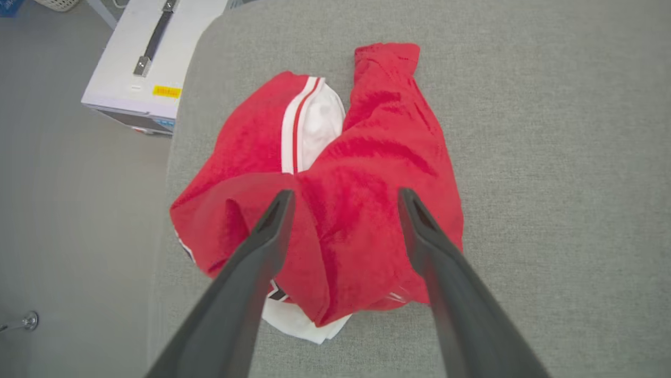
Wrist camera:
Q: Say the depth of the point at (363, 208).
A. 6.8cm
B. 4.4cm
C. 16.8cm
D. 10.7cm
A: C. 16.8cm
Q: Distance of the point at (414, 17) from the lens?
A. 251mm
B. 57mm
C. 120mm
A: A. 251mm
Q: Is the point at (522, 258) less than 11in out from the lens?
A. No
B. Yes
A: B. Yes
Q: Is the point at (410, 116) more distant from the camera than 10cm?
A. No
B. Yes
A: B. Yes
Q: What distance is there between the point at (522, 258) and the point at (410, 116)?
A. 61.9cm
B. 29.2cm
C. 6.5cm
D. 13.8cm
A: D. 13.8cm
